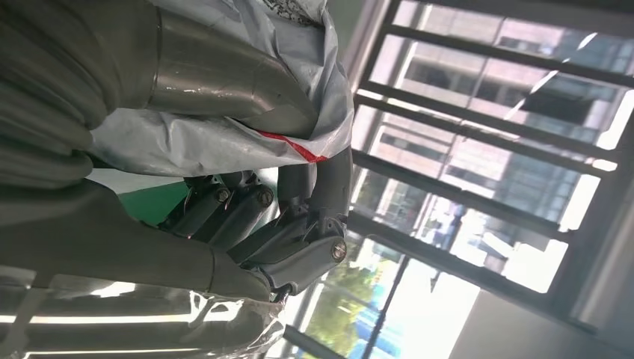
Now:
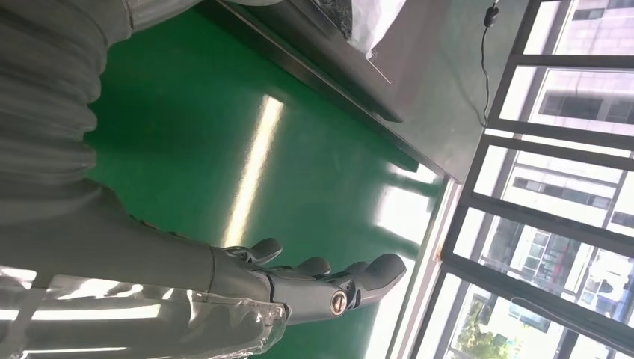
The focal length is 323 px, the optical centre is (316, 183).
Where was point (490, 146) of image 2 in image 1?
[361, 106]
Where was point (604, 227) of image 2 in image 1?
[438, 178]
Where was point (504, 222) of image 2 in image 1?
[372, 174]
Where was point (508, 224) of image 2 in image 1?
[375, 175]
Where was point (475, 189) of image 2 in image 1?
[351, 144]
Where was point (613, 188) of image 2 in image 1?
[447, 147]
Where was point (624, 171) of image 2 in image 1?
[456, 134]
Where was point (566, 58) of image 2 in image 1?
[428, 35]
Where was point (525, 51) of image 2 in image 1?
[394, 22]
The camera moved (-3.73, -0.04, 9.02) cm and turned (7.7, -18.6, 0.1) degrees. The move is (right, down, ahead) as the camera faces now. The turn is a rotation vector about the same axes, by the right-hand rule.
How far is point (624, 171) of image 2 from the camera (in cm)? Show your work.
Same point in image 1: (456, 134)
Lens distortion: small
Corrected for the turn = (456, 134) rotated by (-7.7, 18.6, -0.1) degrees = (604, 172)
Disparity in x = 604 − 624 = -20 px
Pixels from centre = 604 − 316 = 288 px
Depth = (focal length × move right − pixels from centre × move ahead) / disparity = (323 × (-3.73) − 288 × 9.02) / (-20) = (-1204.79 − 2597.76) / (-20) = -3802.55 / (-20) = 190.1 cm
